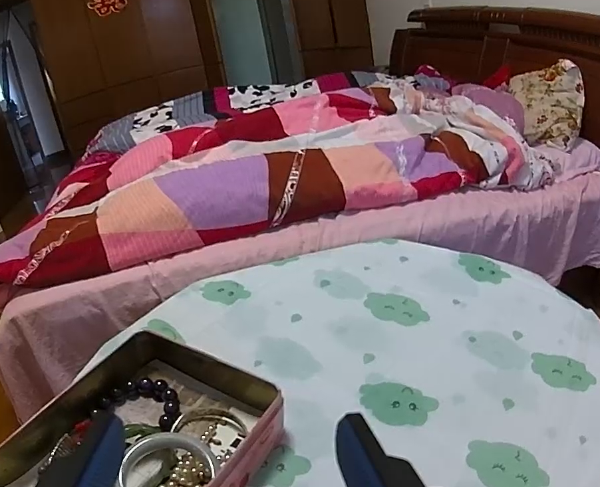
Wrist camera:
Q1. ok so the spot at pixel (498, 148) and the spot at pixel (191, 274), which one is further away from the camera in this shot
A1. The spot at pixel (498, 148) is the more distant one.

Q2. Estimate the real-world distance between the spot at pixel (316, 412) and the spot at pixel (76, 71). Roughly is fine.
A2. It comes to 3265 mm.

Q3. please estimate depth for the spot at pixel (316, 412)
Roughly is fine.
A3. Close to 307 mm.

